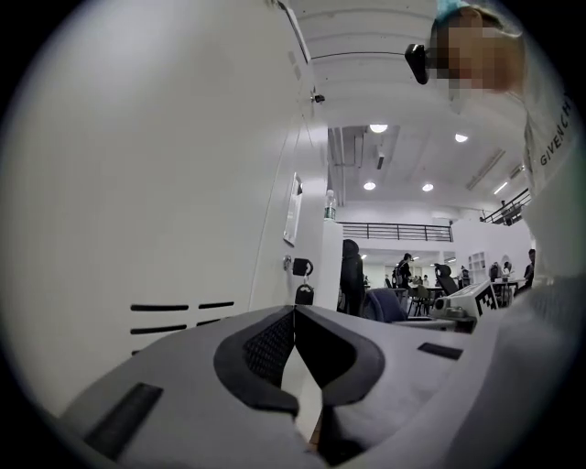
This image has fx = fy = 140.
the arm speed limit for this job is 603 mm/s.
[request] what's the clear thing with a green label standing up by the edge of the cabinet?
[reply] it looks like a plastic water bottle.
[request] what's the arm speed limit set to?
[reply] 603 mm/s
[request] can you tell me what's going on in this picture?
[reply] a gripper is right up by a white cabinet with a key in its lock, with a person in a white top leaning in on the right and a busy open office behind.
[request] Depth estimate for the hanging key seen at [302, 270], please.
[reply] 0.17 meters
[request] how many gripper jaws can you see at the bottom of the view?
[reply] there are two gripper jaws.
